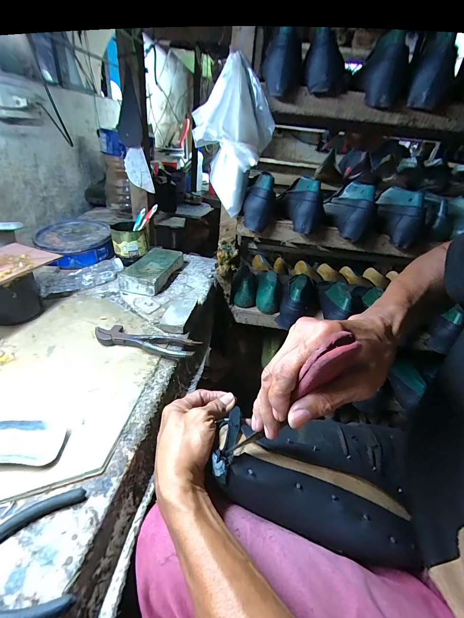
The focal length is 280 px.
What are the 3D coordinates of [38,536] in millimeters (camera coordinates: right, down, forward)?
(-182, 214, 261)

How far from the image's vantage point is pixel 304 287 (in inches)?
28.94

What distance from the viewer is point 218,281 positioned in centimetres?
73.6

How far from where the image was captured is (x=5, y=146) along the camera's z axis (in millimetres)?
798

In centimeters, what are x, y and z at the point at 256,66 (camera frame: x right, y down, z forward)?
(4.7, -45.4, 51.8)

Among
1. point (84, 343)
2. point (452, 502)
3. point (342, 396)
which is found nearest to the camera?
point (342, 396)

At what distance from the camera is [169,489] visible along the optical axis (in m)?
0.257

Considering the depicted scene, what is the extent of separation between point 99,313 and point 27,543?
377 mm

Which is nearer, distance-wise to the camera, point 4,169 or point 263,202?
point 263,202

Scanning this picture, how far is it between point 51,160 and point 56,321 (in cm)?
71.6

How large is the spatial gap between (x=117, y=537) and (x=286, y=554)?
177 mm

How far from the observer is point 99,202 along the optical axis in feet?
3.580

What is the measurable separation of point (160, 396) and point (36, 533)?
0.186 metres

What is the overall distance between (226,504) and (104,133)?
3.460ft

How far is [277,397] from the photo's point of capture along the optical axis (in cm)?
23.0

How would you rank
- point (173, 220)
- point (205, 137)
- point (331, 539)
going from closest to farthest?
point (331, 539) → point (205, 137) → point (173, 220)

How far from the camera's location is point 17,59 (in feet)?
3.799

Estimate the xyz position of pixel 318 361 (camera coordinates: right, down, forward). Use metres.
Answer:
(0.063, 0.038, 0.200)

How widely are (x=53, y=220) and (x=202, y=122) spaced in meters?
0.709

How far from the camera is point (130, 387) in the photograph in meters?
0.414

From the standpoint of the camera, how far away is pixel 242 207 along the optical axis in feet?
2.078

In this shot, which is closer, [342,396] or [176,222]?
[342,396]

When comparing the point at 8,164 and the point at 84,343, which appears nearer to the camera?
the point at 84,343
